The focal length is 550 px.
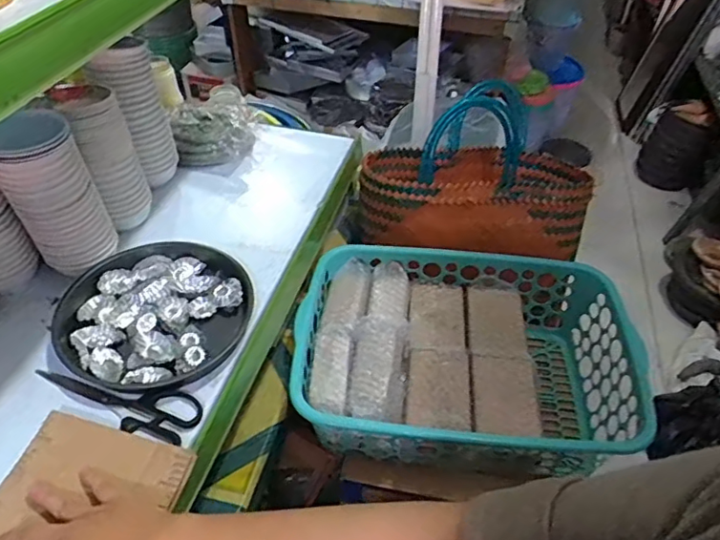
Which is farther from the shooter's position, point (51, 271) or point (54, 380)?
point (51, 271)

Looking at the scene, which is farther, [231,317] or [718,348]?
[718,348]

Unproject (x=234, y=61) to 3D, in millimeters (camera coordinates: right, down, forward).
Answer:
(-575, -955, 2530)

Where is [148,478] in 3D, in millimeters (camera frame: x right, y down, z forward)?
(-193, 191, 505)

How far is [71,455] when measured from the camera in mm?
524

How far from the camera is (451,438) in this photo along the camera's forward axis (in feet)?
2.149

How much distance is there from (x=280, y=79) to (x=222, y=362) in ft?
7.418

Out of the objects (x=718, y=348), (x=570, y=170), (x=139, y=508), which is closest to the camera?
(x=139, y=508)

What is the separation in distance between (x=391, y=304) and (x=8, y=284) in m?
0.502

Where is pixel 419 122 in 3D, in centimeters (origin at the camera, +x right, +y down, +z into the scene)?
(11.7, -28.9, 108.3)

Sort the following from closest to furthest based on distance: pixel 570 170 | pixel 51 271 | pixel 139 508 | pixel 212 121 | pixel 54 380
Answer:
pixel 139 508 → pixel 54 380 → pixel 51 271 → pixel 212 121 → pixel 570 170

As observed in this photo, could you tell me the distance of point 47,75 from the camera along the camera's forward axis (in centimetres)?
41.5

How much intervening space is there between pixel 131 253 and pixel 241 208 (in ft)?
0.681

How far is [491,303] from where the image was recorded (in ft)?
2.824

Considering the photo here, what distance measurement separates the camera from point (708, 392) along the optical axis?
5.062ft

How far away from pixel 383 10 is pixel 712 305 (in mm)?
1671

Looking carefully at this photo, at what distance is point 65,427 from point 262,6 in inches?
87.68

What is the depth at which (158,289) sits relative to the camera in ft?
2.207

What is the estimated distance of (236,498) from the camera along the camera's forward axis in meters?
0.649

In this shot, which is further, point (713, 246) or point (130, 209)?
point (713, 246)

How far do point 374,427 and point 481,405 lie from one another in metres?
0.158

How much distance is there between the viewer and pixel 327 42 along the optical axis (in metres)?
2.426

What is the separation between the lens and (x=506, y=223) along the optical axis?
911mm
